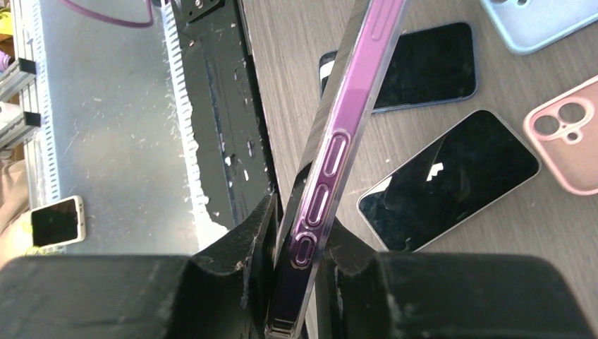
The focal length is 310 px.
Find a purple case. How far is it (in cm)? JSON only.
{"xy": [372, 32], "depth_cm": 8.0}
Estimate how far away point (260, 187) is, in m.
0.369
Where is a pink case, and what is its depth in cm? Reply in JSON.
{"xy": [570, 155], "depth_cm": 23.4}
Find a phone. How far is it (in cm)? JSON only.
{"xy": [476, 162], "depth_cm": 26.0}
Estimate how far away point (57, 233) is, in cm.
54.7
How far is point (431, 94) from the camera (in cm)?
27.8
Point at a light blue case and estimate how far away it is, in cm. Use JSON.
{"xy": [532, 22], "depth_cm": 24.7}
